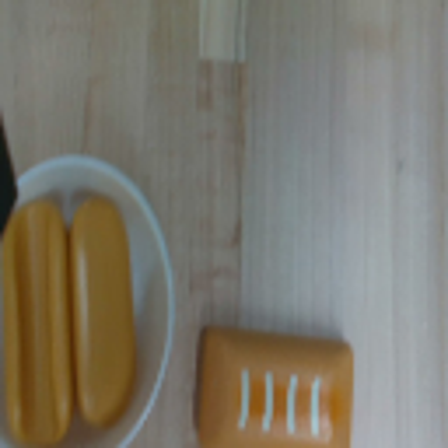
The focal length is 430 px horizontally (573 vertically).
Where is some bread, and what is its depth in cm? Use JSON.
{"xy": [278, 390], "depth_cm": 26.2}
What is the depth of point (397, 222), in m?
0.28
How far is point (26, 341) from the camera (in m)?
0.25
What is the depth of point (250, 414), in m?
0.26
